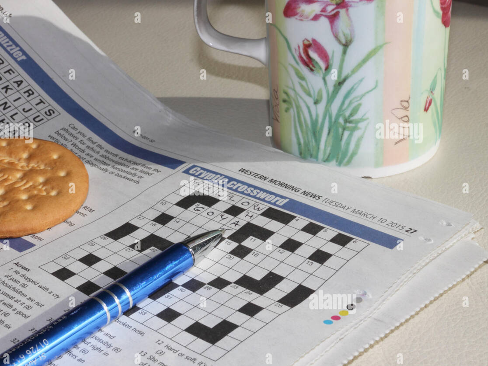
Give an estimate of the distance between the crossword puzzle grid near (222, 278) and the blue ballpoint pen near (97, 311). Use centimeters. No need to be exact.
6 cm
Give an estimate of the distance between point (323, 234) and point (271, 256). Use centimeters. No need to be exact.
3 cm
Give an estimate of the distance between point (33, 238) and point (357, 48). Use centimeters. No need to be exact.
16 cm
Let me know the depth of the crossword puzzle grid near (222, 278). Use centimeters. No need to be exact.
37 cm
What's the z-distance of the blue ballpoint pen from the camera in centimeters? No need to be exact.
34 cm
